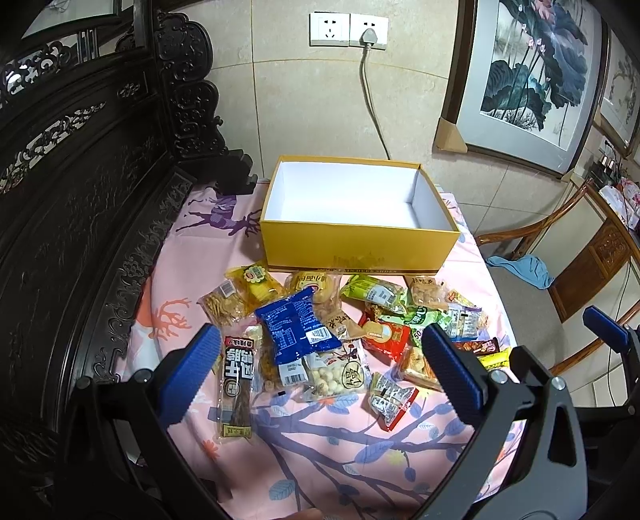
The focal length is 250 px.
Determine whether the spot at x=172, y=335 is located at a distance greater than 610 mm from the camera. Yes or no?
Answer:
no
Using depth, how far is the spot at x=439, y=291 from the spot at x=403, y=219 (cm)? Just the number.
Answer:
21.6
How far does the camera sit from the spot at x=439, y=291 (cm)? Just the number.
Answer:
39.0
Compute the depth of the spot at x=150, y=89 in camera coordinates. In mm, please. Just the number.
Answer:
343
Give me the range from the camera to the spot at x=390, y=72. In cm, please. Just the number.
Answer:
44.4
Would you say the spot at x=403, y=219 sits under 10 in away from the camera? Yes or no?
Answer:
no
